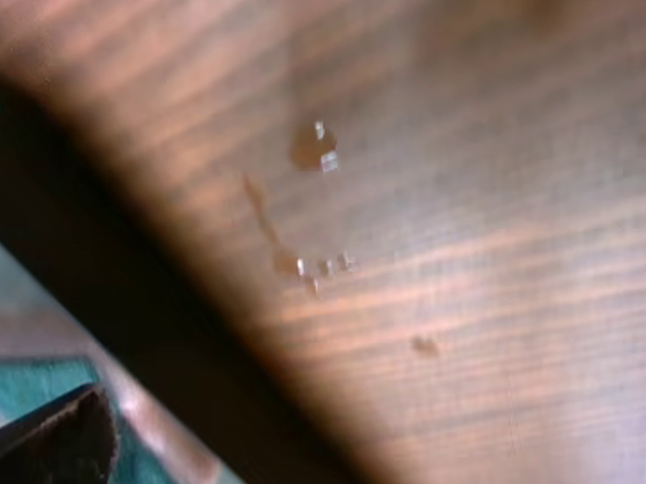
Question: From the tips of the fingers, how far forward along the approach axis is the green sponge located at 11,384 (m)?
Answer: Looks like 0.102 metres.

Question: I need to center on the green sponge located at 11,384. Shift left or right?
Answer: Pretty sure it's left.

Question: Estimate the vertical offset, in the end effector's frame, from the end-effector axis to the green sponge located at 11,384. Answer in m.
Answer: It's 0.086 metres down.

